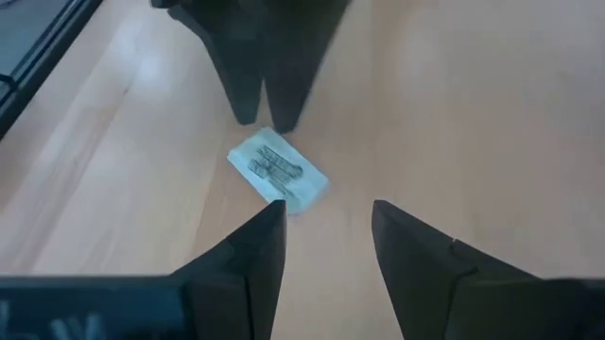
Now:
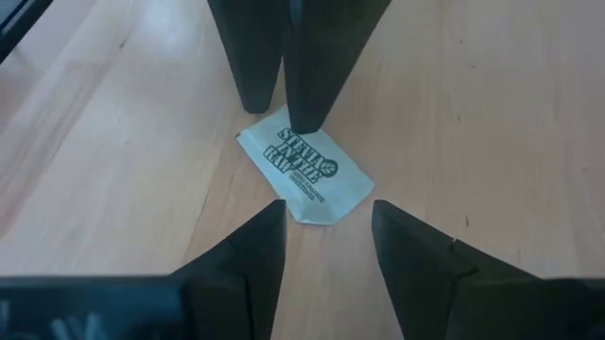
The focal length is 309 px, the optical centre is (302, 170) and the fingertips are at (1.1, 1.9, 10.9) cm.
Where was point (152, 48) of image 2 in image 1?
[151, 92]
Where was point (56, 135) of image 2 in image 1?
[78, 166]
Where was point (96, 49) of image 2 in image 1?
[104, 95]
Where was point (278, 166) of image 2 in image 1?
[259, 174]
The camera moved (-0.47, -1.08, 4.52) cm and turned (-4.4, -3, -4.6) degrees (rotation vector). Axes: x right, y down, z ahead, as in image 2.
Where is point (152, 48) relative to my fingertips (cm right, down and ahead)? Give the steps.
In image 1: (151, 92)
Lens distortion: small
With the camera's turn undone = (151, 92) rotated by (4.4, 3, 4.6) degrees = (175, 57)
Parallax in x = 175 - 152 = 23 px
Pixels from centre = 175 - 302 = -127 px
Depth = (focal length * move right - pixels from centre * move ahead) / parallax = (309 * (-0.47) - (-127) * 4.52) / 23 = (-145.23 - (-574.04)) / 23 = 428.81 / 23 = 18.6 cm
Right of the camera: about -9.2 cm
Down from the camera: about -7.5 cm
From the fingertips = (right, down, depth) - fingertips = (-9.2, -7.5, 18.6) - (1.1, 1.9, 10.9) = (-10.3, -9.4, 7.7) cm
Between the fingers? no
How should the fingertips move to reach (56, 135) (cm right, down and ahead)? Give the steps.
In image 1: (78, 166)
Lens distortion: small
With the camera's turn undone = (78, 166) rotated by (4.4, 3, 4.6) degrees = (102, 126)
Parallax in x = 102 - 56 = 46 px
Pixels from centre = 102 - 302 = -200 px
Depth = (focal length * move right - pixels from centre * move ahead) / parallax = (309 * (-0.47) - (-200) * 4.52) / 46 = (-145.23 - (-904)) / 46 = 758.77 / 46 = 16.5 cm
Right of the camera: about -13.4 cm
Down from the camera: about -1.9 cm
From the fingertips = (right, down, depth) - fingertips = (-13.4, -1.9, 16.5) - (1.1, 1.9, 10.9) = (-14.5, -3.8, 5.6) cm
Between the fingers? no
